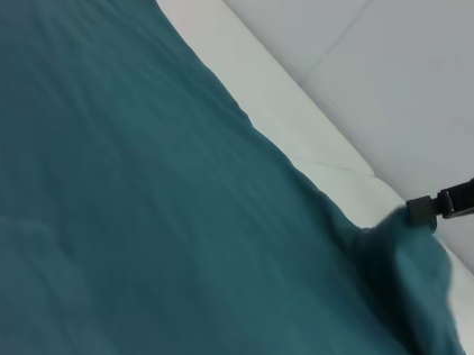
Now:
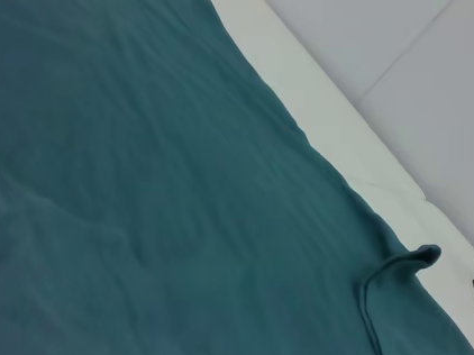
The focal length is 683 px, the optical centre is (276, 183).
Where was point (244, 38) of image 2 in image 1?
[183, 21]
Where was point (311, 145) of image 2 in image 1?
[255, 128]
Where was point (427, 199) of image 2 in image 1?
[376, 175]
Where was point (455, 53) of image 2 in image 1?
[397, 28]
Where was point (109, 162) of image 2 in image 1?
[33, 155]
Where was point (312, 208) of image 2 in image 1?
[255, 191]
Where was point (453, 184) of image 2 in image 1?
[401, 159]
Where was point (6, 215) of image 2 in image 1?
out of view
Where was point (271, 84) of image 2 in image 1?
[212, 67]
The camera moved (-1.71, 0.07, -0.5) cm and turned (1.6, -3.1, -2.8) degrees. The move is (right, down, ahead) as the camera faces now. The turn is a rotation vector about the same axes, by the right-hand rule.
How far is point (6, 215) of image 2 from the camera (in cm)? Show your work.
Same point in image 1: out of view, so can't triangulate
Estimated depth ≈ 27.6 cm
